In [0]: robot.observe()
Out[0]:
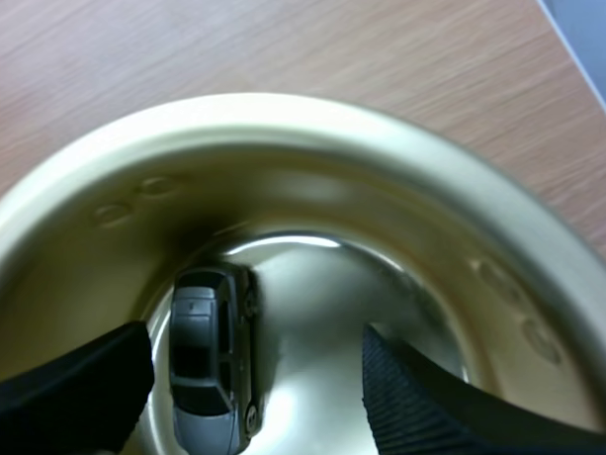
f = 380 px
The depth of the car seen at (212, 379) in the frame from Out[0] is 11.7 centimetres.
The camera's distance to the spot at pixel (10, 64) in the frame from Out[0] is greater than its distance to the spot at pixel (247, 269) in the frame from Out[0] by 2.4 centimetres.
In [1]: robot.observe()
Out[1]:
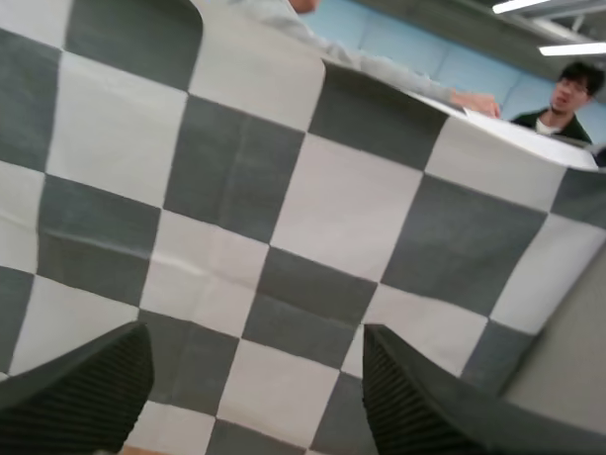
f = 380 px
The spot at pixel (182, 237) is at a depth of 51.5 centimetres.
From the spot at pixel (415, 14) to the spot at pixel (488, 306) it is 515.5 centimetres.
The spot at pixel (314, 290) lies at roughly 52.8 centimetres from the camera.
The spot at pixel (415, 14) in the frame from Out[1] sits 473.9 centimetres from the camera.
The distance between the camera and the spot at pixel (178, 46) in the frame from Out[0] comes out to 14.7 centimetres.
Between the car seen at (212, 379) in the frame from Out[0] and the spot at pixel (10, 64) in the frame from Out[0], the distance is 16.0 centimetres.
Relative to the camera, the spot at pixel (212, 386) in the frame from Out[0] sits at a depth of 11.8 centimetres.
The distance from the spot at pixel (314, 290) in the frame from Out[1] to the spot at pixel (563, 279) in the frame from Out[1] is 32.5 centimetres.
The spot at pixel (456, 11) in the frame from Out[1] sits 469.8 centimetres from the camera.
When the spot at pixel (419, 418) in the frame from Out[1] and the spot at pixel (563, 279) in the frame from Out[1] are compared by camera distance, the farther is the spot at pixel (563, 279) in the frame from Out[1].
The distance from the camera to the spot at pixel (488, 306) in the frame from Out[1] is 51.4 centimetres.
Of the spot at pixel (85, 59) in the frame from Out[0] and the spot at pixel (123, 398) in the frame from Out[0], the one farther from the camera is the spot at pixel (85, 59) in the frame from Out[0].
